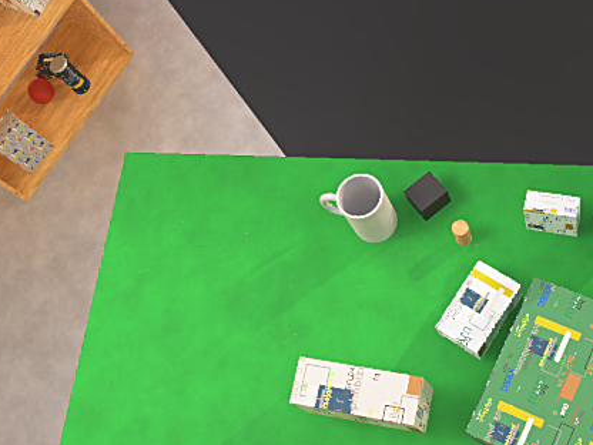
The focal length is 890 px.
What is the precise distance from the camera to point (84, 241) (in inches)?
96.92

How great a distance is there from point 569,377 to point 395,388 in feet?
0.72

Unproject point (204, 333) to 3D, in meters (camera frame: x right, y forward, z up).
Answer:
(-0.137, 1.343, -0.166)

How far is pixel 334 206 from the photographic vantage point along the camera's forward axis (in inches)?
51.65

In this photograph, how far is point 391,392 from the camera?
3.724 ft

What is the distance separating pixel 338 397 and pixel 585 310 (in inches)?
13.26

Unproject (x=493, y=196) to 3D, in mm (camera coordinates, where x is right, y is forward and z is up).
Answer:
(288, 1280, 39)

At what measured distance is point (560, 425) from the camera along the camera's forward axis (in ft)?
3.48

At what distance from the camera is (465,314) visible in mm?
1185

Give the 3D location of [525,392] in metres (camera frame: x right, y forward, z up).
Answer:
(0.286, 1.087, -0.213)

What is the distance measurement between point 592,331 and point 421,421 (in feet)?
0.82

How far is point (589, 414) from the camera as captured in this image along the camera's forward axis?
1056mm

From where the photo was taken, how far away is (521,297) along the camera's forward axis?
3.980 ft

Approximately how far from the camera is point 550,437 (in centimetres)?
106.0

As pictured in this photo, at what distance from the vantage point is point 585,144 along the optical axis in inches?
75.20
